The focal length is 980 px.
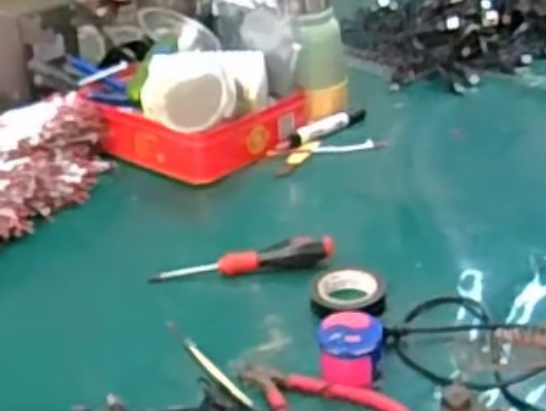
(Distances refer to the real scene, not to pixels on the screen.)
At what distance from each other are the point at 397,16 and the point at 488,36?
173 mm

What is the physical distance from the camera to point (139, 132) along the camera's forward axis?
3.837 ft

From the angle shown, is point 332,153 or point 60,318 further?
point 332,153

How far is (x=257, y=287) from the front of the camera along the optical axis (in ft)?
3.038

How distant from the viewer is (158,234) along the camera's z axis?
105.0 cm

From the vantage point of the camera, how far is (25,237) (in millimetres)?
1038

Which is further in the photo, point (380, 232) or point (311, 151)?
point (311, 151)

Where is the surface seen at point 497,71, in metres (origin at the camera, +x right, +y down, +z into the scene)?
(0.317, -0.189, 1.383)

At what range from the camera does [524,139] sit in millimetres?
1198

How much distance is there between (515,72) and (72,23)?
62.3 cm

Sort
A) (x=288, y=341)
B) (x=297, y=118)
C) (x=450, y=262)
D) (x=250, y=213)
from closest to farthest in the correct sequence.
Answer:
(x=288, y=341)
(x=450, y=262)
(x=250, y=213)
(x=297, y=118)

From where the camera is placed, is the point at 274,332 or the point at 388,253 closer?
the point at 274,332

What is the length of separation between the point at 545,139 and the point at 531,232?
0.260 metres

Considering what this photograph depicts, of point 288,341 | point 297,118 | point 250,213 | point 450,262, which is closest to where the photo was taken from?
point 288,341

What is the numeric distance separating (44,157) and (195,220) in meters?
0.187

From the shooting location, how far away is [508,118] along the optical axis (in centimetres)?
126.8

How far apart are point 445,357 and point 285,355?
133 mm

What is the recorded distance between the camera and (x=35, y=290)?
941 mm

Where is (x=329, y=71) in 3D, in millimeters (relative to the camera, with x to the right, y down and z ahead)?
(70, -168, 1228)

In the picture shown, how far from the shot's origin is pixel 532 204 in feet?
3.338

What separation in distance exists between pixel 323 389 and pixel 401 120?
1.774 ft

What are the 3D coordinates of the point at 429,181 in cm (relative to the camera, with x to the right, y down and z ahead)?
(17.4, -2.6, 108.8)

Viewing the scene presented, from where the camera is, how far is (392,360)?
0.820m
